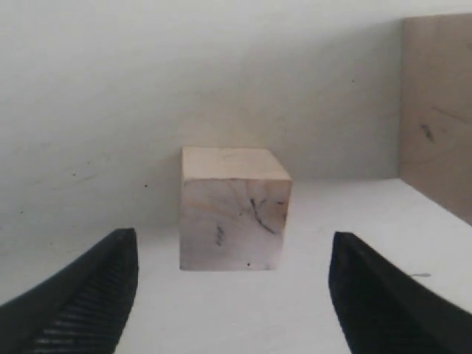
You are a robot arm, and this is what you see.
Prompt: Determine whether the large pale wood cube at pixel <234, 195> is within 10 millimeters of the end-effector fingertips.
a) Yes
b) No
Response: b

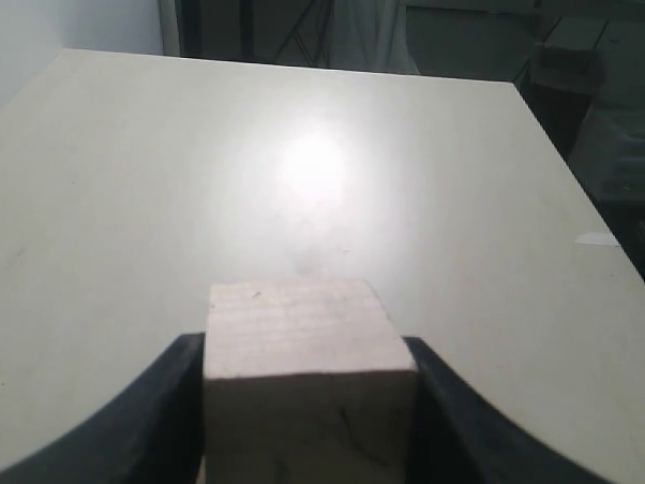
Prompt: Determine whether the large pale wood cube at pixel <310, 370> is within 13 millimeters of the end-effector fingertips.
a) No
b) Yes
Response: a

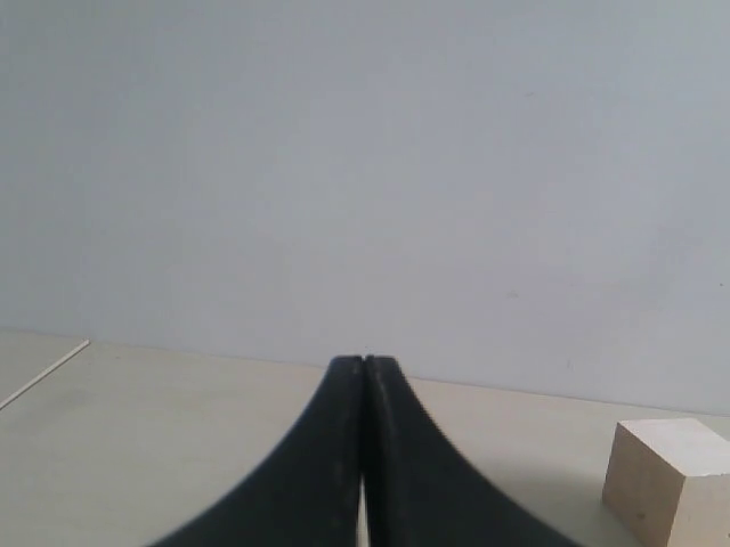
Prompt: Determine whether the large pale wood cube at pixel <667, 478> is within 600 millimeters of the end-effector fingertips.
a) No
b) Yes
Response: b

